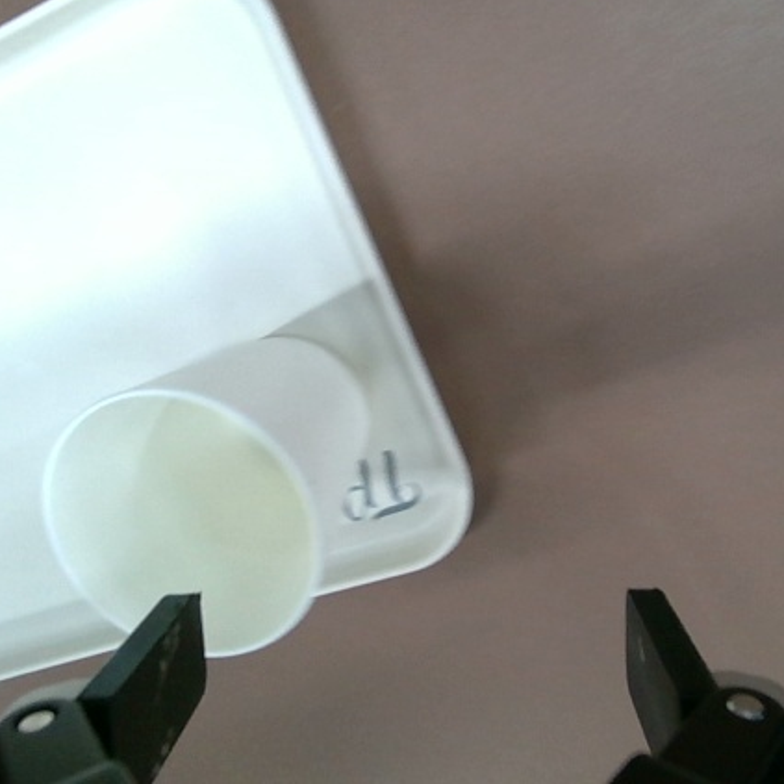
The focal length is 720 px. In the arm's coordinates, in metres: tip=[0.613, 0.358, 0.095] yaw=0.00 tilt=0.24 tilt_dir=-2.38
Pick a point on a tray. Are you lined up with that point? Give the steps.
Tray: pixel (69, 247)
Going straight down, the gripper lands at: (477, 433)
Offset right in the image ≈ -0.144 m
Offset up in the image ≈ 0.066 m
Image right, in the arm's axes = (cos(yaw), sin(yaw)) = (cos(0.00), sin(0.00)) = (1.000, 0.000)
Image up, in the arm's axes = (-sin(yaw), cos(yaw)) = (0.000, 1.000)
Move = offset right · image right + offset up · image up = -0.144 · (1.000, 0.000) + 0.066 · (0.000, 1.000) = (-0.144, 0.066) m
Target = tip + move = (0.613, 0.358) + (-0.144, 0.066) = (0.469, 0.424) m
Length of the move = √((-0.144)² + 0.066²) = 0.158 m
Lined up (within 0.02 m)? 0.158 ≥ 0.02, so no
